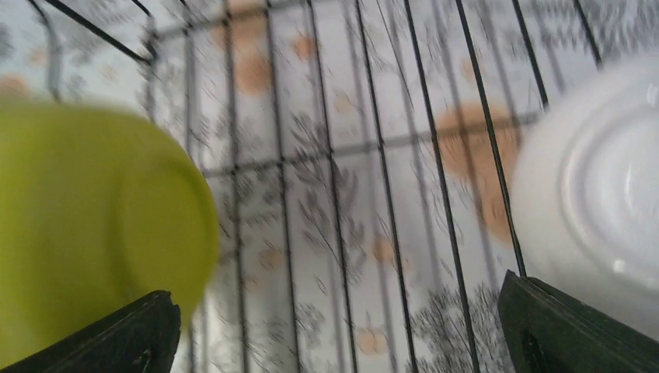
**Question:** Sideways adjustment for the yellow-green bowl at column 108, row 217? Measure in millimeters.
**Answer:** left: 68 mm

**Question:** Check whether the white bowl at column 594, row 202 sits less than 230 mm away from the jaw tips. Write 1 for yes and 0 for no.
**Answer:** 1

**Question:** How far must you still advance to be level with the yellow-green bowl at column 108, row 217? Measure in millimeters.
**Answer:** 12 mm

